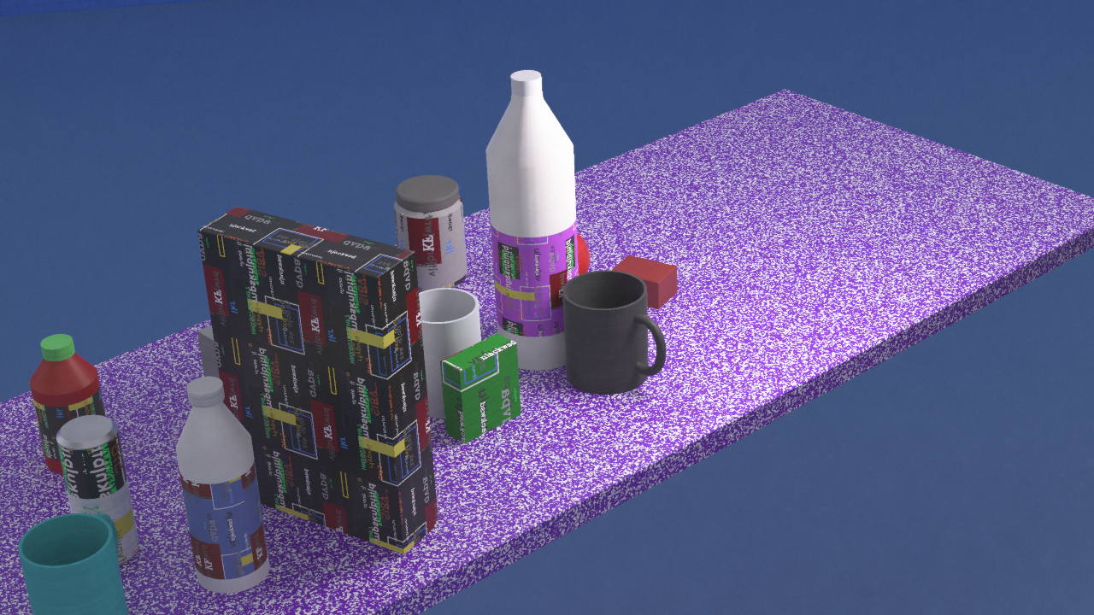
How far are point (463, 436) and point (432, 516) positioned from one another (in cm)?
14.3

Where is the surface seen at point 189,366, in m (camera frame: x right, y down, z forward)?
(-0.380, 0.063, 1.957)

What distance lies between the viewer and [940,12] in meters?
4.811

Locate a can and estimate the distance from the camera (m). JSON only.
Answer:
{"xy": [98, 476], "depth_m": 1.597}

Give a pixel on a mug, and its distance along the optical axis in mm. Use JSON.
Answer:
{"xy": [608, 334], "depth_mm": 1837}

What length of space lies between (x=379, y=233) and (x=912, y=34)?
163.9 cm

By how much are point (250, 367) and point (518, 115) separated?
1.234 ft

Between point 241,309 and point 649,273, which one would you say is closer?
point 241,309

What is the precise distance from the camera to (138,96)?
4.527m

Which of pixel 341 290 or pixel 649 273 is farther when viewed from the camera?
pixel 649 273

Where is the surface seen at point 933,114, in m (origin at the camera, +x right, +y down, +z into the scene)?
(0.887, -0.442, 4.222)

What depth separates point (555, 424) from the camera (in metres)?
1.827

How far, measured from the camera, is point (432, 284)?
6.785ft

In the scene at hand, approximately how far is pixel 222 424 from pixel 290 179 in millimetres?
2556

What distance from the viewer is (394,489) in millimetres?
1614

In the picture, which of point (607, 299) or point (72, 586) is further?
point (607, 299)

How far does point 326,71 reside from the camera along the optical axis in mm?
4626

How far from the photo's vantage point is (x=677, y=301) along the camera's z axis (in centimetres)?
203.7

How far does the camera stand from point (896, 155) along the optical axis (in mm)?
2353
